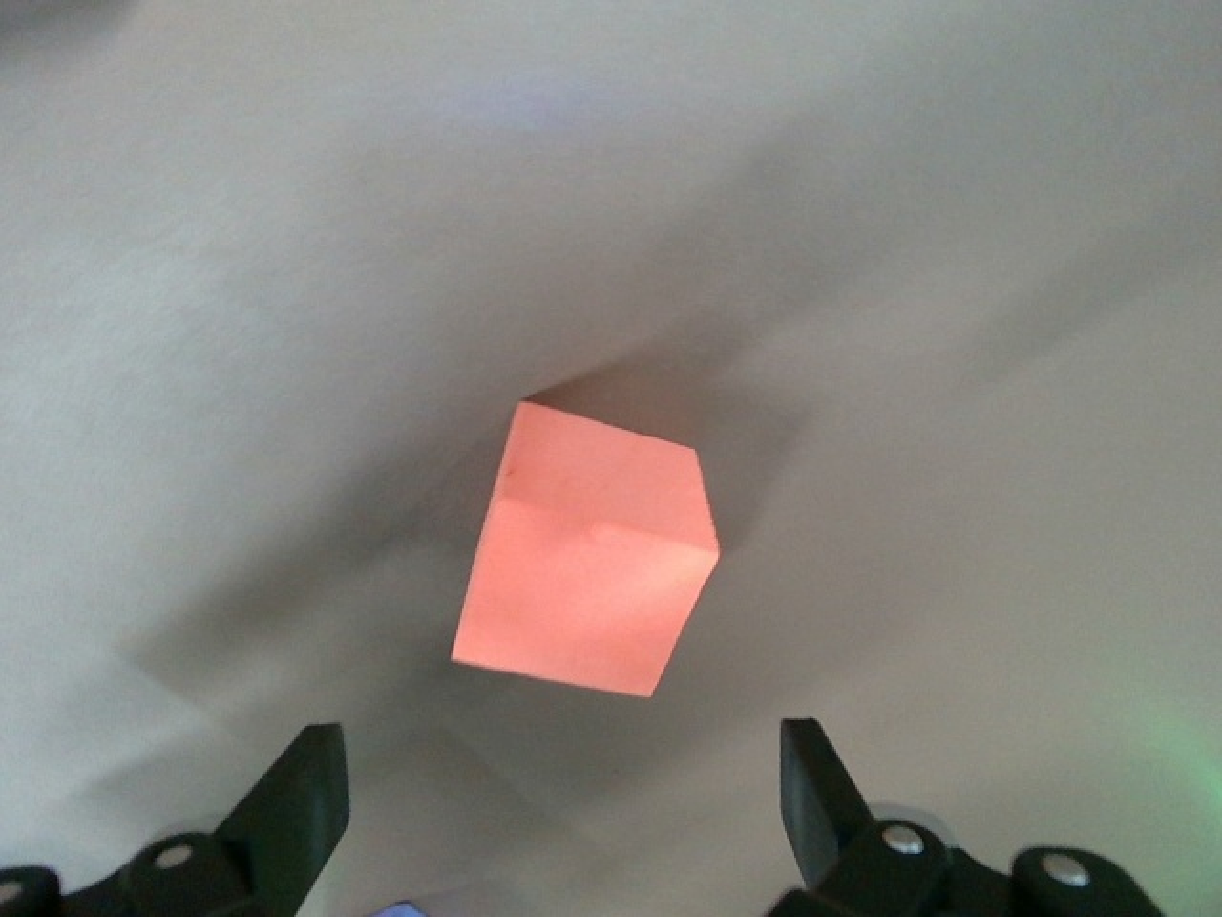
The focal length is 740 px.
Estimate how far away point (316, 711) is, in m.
0.30
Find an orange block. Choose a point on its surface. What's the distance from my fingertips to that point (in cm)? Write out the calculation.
Where the fingertips would meet: pixel (567, 730), depth: about 16.4 cm
Orange block: pixel (587, 570), depth: about 18.3 cm
Ahead = object depth - fingertip depth = 18.3 - 16.4 = 1.9 cm
Right of the fingertips: about 0.4 cm
Down from the fingertips: about -3.3 cm
Total distance = sqrt(ahead^2 + right^2 + down^2) = sqrt(1.9^2 + 0.4^2 + (-3.3)^2) = 3.8 cm
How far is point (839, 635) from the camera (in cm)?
28.9
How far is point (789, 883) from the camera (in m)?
0.37
